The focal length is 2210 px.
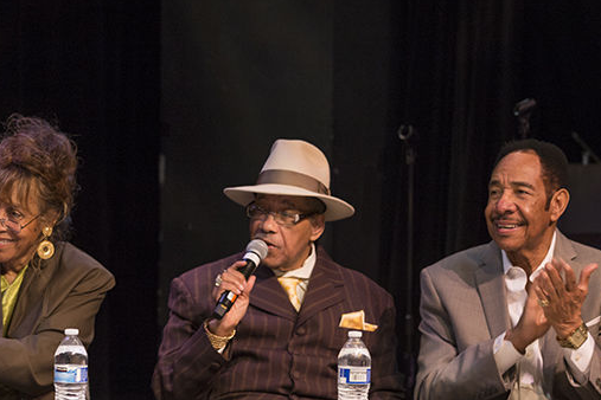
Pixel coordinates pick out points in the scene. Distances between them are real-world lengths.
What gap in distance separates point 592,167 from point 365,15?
1355mm

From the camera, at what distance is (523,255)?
7.53 metres

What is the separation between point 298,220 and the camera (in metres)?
7.79

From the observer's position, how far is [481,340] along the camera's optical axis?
7.29m

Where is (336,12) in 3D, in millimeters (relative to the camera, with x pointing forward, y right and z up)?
(10041, 162, 853)

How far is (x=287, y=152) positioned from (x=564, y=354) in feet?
5.40

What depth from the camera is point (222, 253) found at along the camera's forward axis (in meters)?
10.3

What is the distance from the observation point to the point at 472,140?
10.6 meters

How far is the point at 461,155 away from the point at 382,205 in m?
0.45

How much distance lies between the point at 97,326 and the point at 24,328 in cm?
312

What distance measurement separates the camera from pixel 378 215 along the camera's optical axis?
10.5m

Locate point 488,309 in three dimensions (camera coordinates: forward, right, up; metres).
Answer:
(7.37, 0.63, -0.36)

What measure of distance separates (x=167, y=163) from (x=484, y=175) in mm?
1506

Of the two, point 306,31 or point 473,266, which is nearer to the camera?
point 473,266

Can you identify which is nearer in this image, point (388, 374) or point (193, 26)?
point (388, 374)

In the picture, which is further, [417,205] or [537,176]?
[417,205]

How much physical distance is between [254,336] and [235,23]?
2.94m

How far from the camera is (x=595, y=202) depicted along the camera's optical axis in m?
10.6

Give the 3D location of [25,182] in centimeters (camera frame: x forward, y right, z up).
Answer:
(740, -92, 6)

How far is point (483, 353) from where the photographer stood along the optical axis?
6.89m

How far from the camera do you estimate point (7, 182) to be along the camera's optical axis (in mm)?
7352
